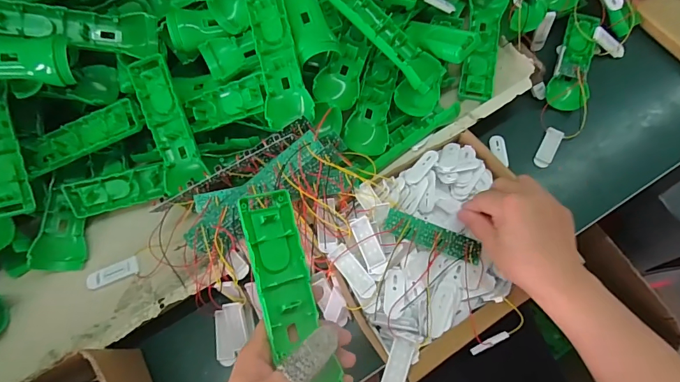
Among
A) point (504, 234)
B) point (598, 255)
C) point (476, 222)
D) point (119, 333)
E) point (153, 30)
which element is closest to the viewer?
point (504, 234)

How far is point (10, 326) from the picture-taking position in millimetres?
443

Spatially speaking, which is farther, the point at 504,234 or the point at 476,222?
the point at 476,222

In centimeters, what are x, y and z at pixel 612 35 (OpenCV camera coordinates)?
(37.0, -21.1, 50.1)

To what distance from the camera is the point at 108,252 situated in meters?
0.468

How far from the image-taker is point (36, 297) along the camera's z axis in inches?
18.02

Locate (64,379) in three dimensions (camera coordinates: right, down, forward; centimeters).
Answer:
(-24.0, 16.5, 36.2)

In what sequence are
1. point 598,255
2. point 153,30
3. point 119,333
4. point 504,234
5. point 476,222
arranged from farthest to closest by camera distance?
1. point 598,255
2. point 153,30
3. point 119,333
4. point 476,222
5. point 504,234

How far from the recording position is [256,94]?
1.394 ft

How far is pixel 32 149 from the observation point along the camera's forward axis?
1.468ft

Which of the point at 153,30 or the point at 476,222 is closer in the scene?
the point at 476,222

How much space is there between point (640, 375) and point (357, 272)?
23.3 cm

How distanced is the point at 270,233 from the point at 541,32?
17.61 inches

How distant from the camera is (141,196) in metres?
0.467

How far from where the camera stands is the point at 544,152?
48.1 centimetres

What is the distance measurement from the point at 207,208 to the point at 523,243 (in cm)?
30.7

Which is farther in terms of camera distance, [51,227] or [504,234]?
[51,227]

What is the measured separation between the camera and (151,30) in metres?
0.453

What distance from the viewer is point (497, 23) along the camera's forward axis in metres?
0.472

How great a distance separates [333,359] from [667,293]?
1.075m

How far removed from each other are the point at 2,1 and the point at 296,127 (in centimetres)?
30.6

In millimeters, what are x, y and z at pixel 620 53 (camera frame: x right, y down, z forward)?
(380, -186, 500)

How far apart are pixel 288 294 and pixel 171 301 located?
171 millimetres
